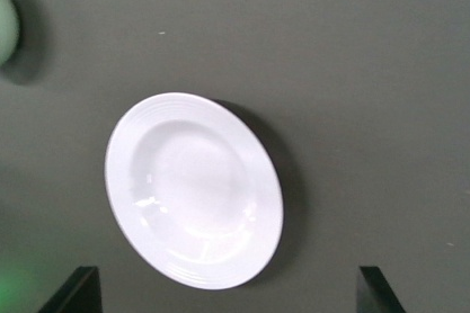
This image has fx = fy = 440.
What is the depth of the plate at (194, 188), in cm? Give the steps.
Real size ≈ 21.6 cm
Opposite edges: (147, 98), (240, 284)
Size in the image = sqrt((240 - 147)^2 + (284 - 98)^2) = 208 px
Distance from the camera = focal length * real size / size in the image = 440 * 21.6 / 208 = 45.7 cm
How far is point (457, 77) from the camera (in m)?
0.359
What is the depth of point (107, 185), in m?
0.503
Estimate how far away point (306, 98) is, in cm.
41.7
